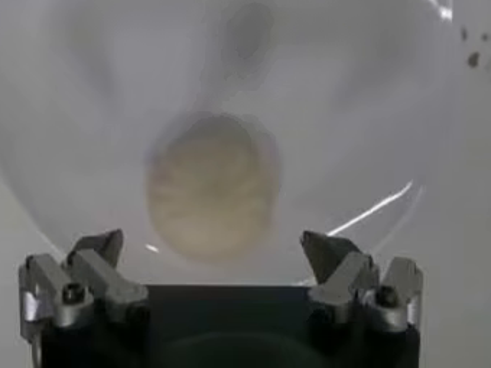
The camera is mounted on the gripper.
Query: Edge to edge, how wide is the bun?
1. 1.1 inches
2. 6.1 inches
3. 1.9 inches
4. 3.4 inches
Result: 4.
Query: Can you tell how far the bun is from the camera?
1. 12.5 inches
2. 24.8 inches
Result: 1.
